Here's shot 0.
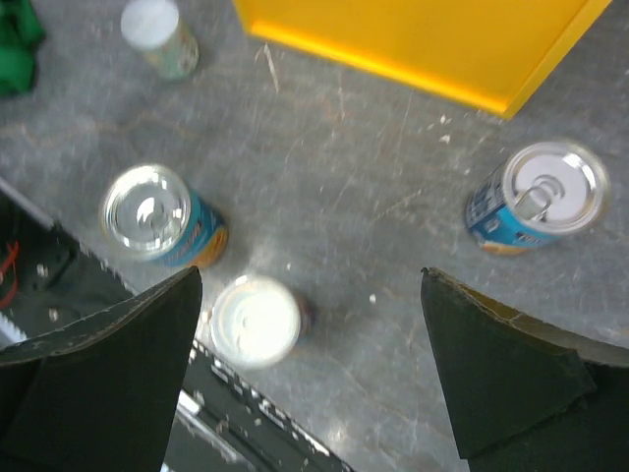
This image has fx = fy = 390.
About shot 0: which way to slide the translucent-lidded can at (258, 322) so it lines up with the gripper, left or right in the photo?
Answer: right
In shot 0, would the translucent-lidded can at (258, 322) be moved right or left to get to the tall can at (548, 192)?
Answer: right
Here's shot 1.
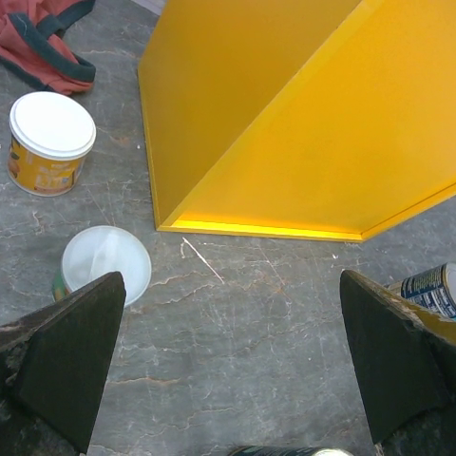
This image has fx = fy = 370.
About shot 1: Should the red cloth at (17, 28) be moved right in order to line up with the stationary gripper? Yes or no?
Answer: yes
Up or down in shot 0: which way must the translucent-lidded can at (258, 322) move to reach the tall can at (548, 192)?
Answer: up
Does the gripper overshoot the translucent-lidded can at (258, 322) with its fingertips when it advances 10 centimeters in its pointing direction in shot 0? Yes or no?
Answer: yes
